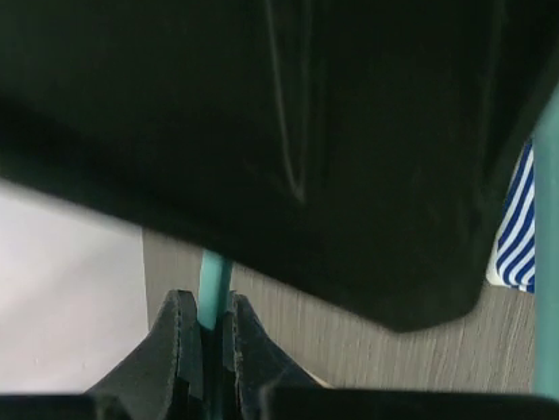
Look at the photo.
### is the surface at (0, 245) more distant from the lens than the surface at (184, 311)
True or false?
True.

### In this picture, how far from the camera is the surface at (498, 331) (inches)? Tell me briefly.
Estimated at 16.0 inches.

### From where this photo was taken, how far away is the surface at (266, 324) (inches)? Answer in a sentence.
It's about 22.9 inches away.

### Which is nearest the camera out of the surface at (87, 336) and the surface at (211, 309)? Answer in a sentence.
It looks like the surface at (211, 309) is nearer.

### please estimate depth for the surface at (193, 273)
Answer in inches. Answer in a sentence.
Its depth is about 25.7 inches.

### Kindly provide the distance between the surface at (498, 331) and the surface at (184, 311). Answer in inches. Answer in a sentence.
My estimate is 13.7 inches.

